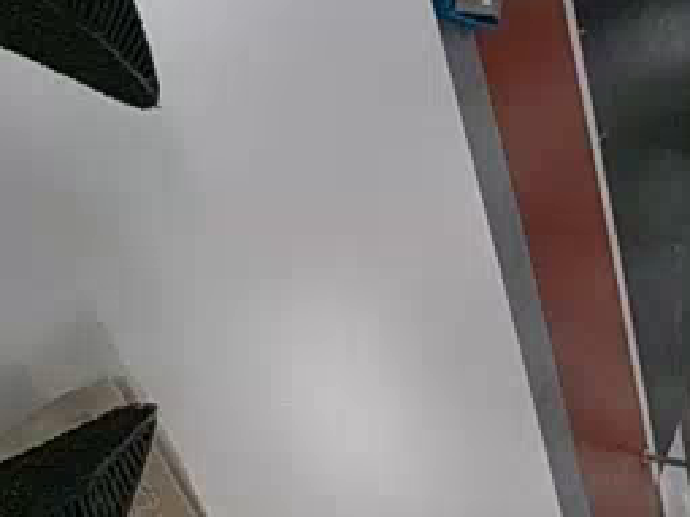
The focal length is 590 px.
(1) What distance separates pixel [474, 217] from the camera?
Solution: 45.6cm.
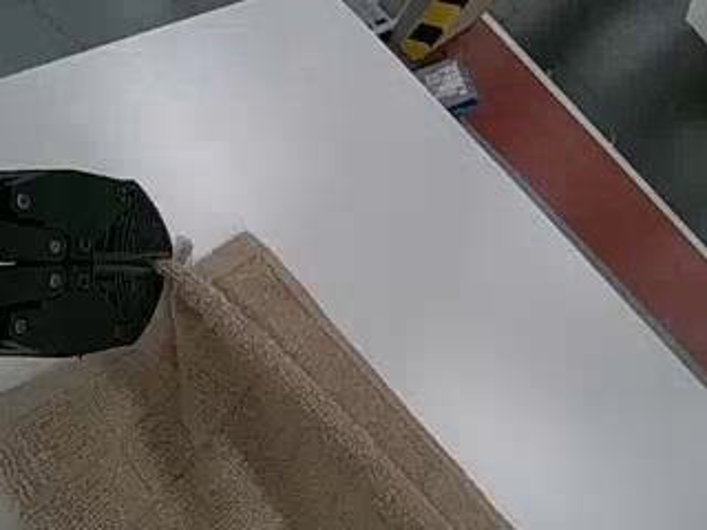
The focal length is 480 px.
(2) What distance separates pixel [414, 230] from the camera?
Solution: 35.5cm.
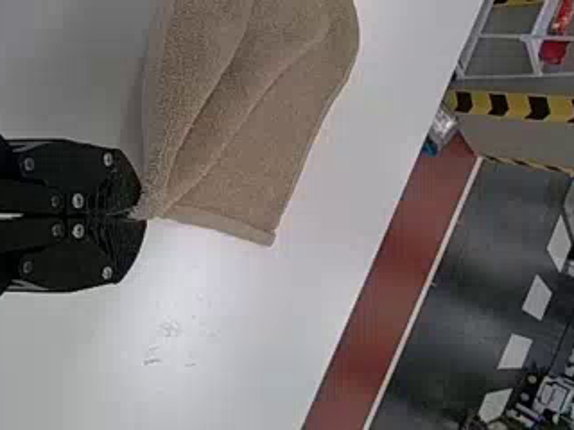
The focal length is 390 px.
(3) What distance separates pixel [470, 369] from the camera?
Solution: 460.2cm.
